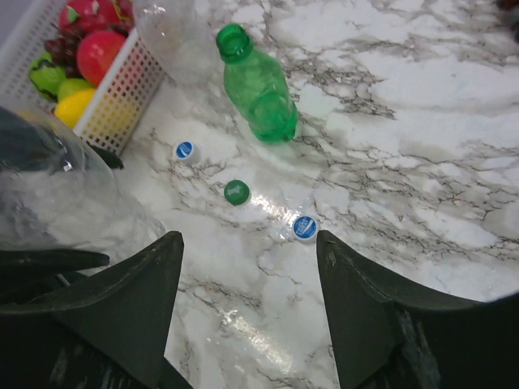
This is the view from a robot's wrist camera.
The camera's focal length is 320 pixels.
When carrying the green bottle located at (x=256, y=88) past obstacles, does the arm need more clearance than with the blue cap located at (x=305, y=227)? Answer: Yes.
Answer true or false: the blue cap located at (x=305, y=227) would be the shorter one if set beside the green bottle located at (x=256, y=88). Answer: True.
